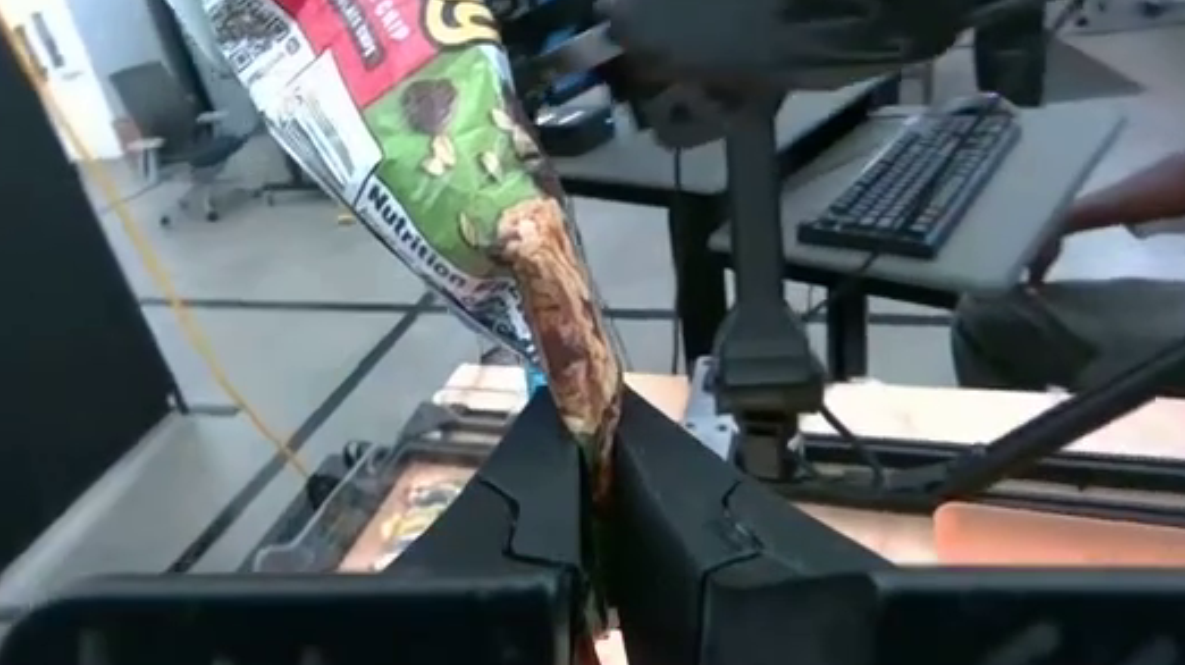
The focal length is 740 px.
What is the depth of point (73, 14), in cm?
448.5
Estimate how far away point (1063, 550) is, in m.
0.499
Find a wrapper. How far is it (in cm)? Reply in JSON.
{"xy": [348, 12], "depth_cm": 9.7}
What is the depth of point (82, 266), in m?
2.290
